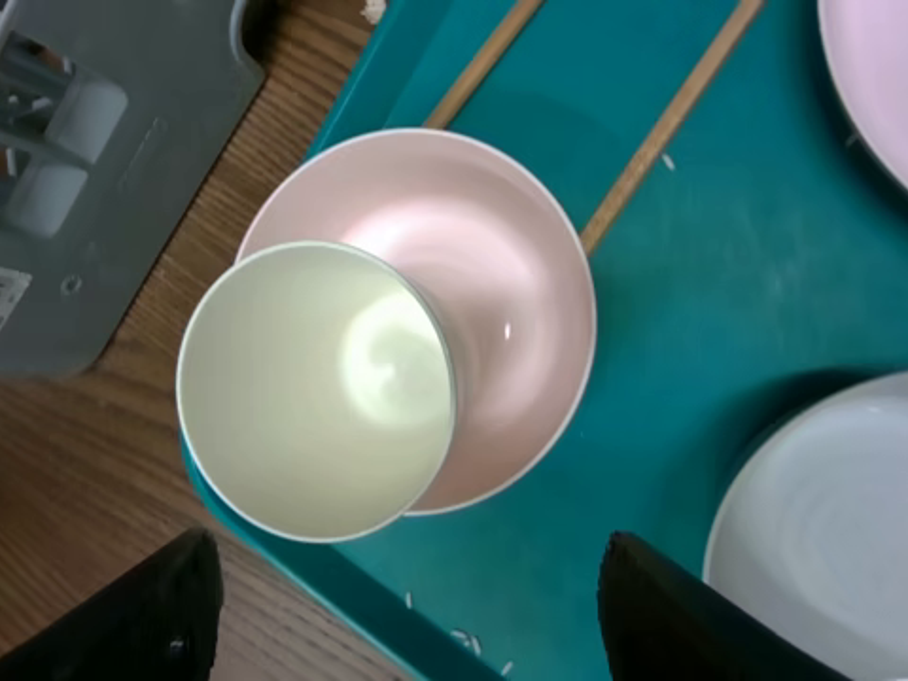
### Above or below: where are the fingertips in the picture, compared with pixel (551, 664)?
Above.

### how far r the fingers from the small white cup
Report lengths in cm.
10.4 cm.

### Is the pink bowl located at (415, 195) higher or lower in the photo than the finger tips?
Higher.

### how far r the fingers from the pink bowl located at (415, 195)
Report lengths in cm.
12.8 cm.

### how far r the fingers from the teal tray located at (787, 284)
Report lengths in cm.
17.4 cm.

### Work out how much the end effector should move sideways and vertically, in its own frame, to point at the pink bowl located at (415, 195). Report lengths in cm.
0.2 cm right / 3.1 cm up.

